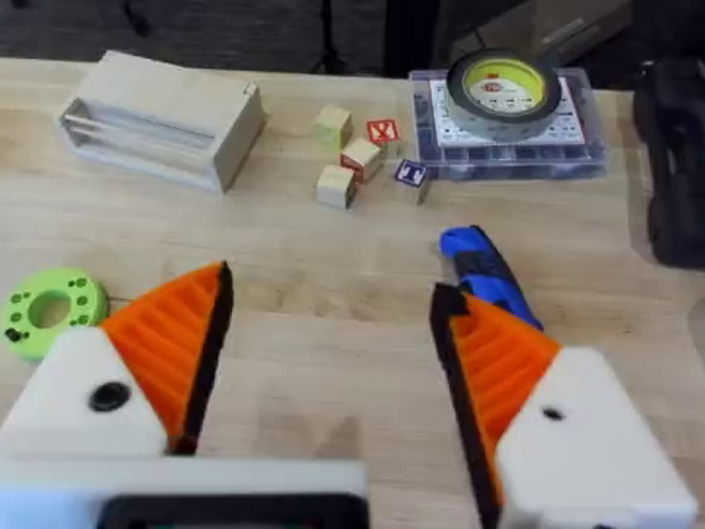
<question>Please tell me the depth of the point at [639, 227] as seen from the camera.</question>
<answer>About 54.0 centimetres.</answer>
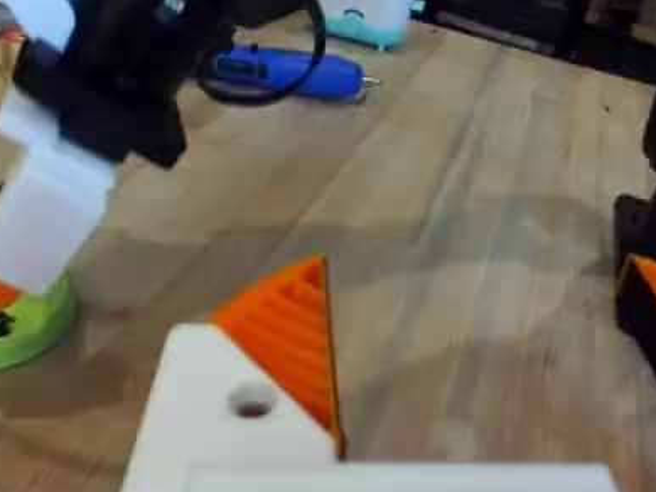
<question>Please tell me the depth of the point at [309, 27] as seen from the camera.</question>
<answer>About 84.2 centimetres.</answer>
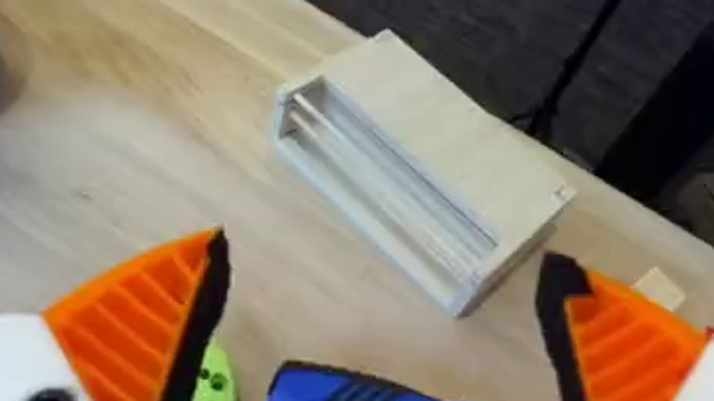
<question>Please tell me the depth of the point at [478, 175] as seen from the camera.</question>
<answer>About 46.6 centimetres.</answer>
